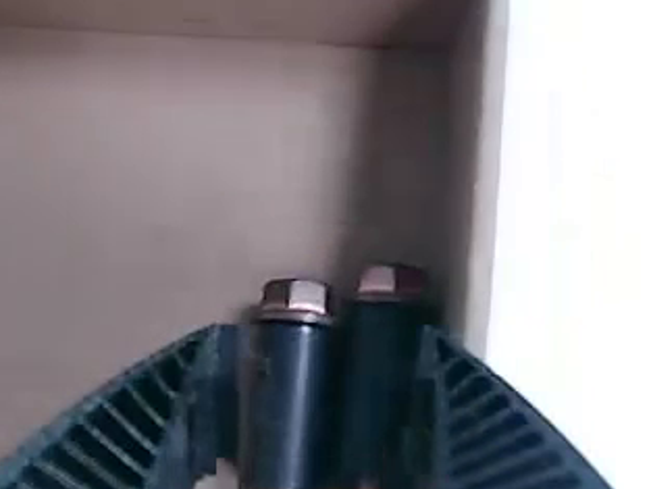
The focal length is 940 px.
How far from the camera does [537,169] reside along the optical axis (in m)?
0.220

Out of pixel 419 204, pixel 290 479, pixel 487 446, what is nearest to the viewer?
pixel 487 446

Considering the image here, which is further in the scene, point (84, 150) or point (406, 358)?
point (84, 150)

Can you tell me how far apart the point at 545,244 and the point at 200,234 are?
3.14 inches

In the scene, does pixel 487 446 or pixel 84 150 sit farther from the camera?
pixel 84 150

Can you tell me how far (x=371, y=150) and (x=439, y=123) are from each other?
1.8 cm

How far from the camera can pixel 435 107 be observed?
8.81 inches

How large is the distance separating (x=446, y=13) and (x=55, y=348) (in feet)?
0.385

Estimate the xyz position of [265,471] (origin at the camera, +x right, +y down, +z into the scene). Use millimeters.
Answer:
(-12, 45, 185)

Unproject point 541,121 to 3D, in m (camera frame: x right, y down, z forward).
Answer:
(0.051, -0.029, 0.223)

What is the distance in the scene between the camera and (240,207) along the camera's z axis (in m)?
0.220

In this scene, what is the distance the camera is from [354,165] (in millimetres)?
221

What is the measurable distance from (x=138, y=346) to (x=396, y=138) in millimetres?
77

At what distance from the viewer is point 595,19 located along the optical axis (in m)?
0.229

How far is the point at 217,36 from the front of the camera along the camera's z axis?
0.232 meters

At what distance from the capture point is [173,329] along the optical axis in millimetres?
213

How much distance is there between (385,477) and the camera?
187 mm

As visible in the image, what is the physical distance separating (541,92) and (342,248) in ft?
0.201

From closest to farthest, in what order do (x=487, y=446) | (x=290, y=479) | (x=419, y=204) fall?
(x=487, y=446) < (x=290, y=479) < (x=419, y=204)

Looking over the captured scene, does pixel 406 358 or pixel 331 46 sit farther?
pixel 331 46

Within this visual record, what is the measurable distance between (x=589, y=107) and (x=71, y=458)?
158 millimetres

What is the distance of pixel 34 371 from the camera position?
0.696 feet

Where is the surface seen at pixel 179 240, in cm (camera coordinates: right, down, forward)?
(-3.4, -0.1, 21.9)
